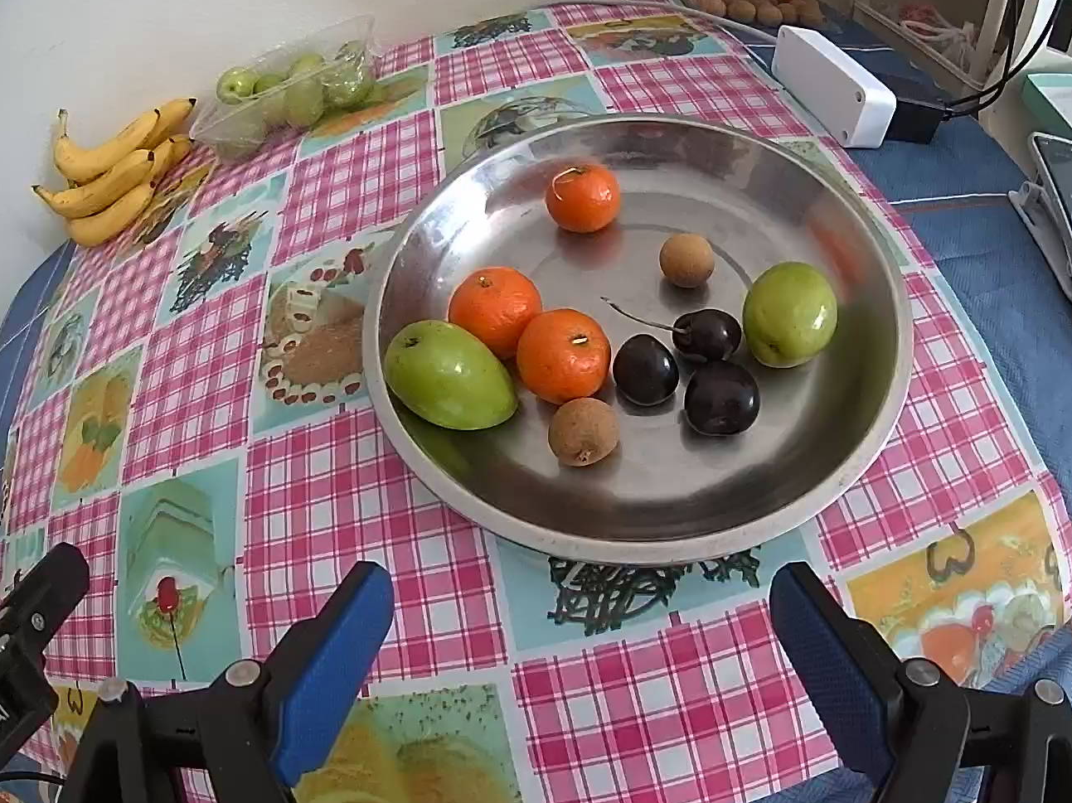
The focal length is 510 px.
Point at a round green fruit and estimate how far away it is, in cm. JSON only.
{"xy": [439, 370], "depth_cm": 17.6}
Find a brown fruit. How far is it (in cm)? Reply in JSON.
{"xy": [582, 432], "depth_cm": 18.5}
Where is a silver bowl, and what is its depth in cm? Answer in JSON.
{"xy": [674, 493], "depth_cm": 19.1}
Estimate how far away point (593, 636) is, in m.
0.173
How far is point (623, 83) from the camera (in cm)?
31.6
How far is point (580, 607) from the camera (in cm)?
17.9
